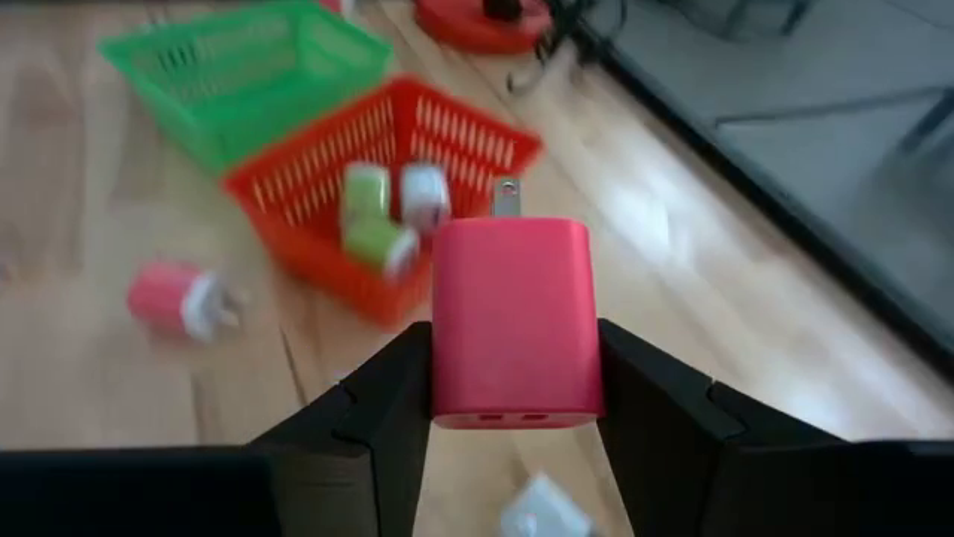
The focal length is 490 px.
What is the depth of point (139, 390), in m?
0.219
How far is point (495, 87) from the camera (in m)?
0.444
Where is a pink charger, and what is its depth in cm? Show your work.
Pixel: (517, 379)
Endpoints: (434, 305), (594, 305)
Apparent span = 594 − 434 = 160 px
Actual span ≈ 3.2 cm
Distance from the camera = focal length × actual span ÷ apparent span = 490 × 3.2 ÷ 160 = 9.8 cm
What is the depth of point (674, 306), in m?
0.317
